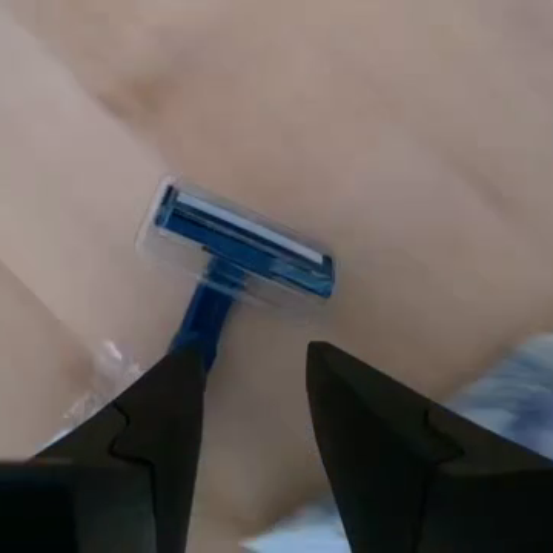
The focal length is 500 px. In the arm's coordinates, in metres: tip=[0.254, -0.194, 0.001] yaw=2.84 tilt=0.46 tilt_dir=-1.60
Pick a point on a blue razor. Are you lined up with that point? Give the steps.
Blue razor: at (241, 255)
Spot straight below the gripper: (258, 365)
Error right in the picture ≈ -0.004 m
Error up in the picture ≈ 0.025 m
Picture right, in the arm's axes = (cos(yaw), sin(yaw)) = (cos(2.84), sin(2.84)) = (-0.955, 0.297)
Picture up, in the arm's axes = (-sin(yaw), cos(yaw)) = (-0.297, -0.955)
Move = error right × picture right + error up × picture up = -0.004 × (-0.955, 0.297) + 0.025 × (-0.297, -0.955) = (-0.004, -0.025) m
New position = tip + move = (0.254, -0.194) + (-0.004, -0.025) = (0.250, -0.219) m
Distance to move = √((-0.004)² + (-0.025)²) = 0.025 m
Lined up (within 0.02 m)? 0.025 ≥ 0.02, so no
